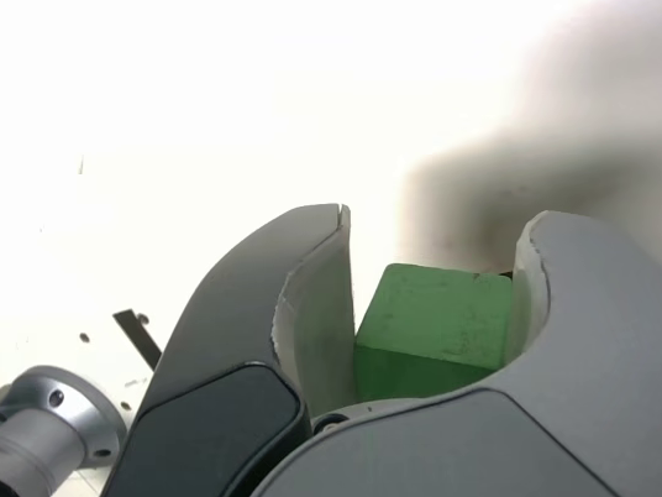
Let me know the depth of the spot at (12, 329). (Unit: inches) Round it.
15 inches.
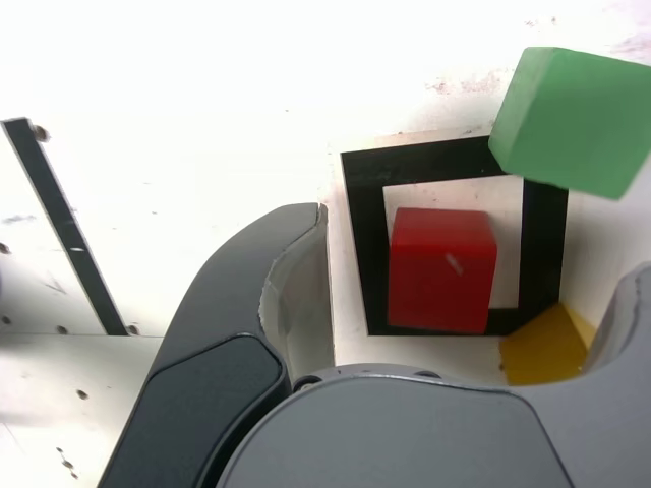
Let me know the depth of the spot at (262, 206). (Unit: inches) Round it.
8 inches.
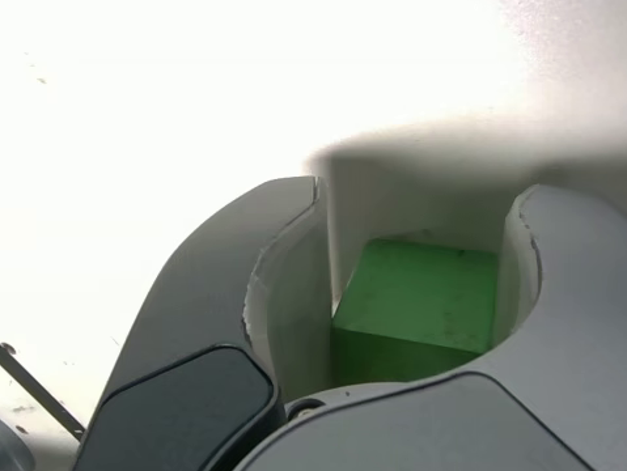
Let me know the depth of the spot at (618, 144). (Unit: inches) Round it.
5 inches.
